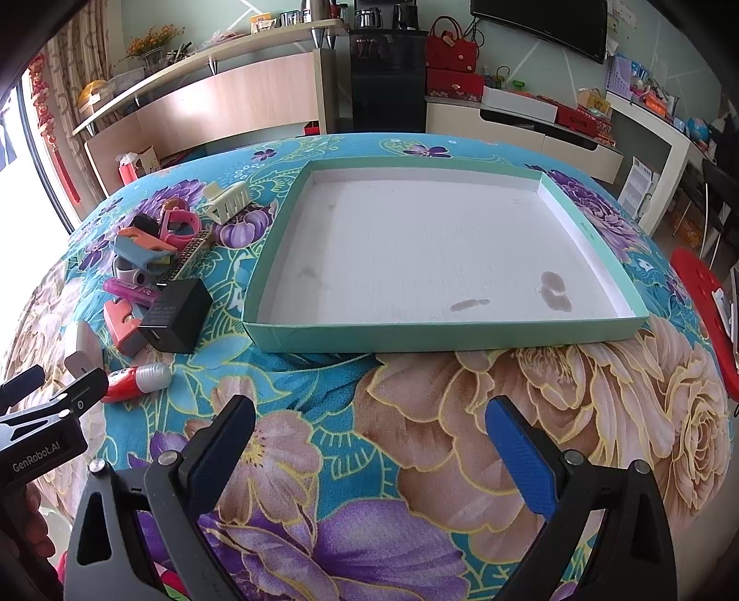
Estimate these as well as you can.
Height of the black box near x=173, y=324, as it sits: 1.1 in
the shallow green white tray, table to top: 1.1 in
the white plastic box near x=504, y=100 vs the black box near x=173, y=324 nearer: the black box
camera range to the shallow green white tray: 8.7 in
